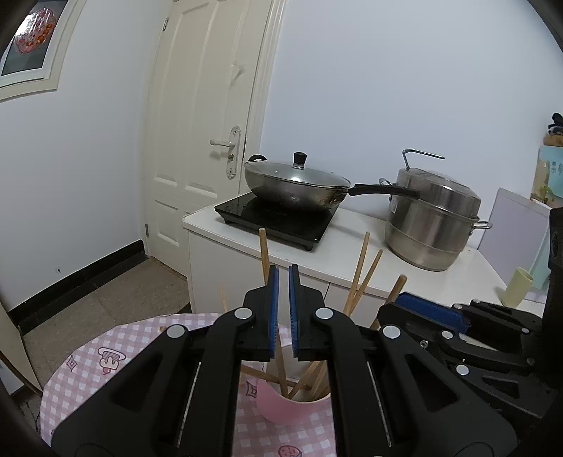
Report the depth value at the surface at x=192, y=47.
87.8 cm.
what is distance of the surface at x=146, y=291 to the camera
116.0 cm.
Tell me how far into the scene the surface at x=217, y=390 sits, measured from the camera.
4.2 cm.
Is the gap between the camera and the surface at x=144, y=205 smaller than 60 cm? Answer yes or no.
No.
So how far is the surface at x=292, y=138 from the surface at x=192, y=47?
84.5 cm.
